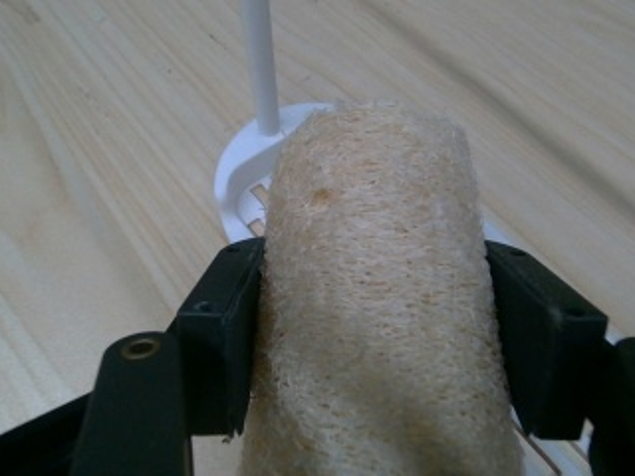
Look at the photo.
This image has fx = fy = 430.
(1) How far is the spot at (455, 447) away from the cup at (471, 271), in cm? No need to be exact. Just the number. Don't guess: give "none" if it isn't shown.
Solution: none
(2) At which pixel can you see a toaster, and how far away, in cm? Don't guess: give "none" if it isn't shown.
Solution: none
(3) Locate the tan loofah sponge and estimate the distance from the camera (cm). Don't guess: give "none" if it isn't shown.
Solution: (374, 246), 6 cm
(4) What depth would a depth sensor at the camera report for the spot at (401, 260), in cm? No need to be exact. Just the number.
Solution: 6
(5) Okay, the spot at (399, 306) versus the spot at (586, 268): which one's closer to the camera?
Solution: spot at (399, 306)
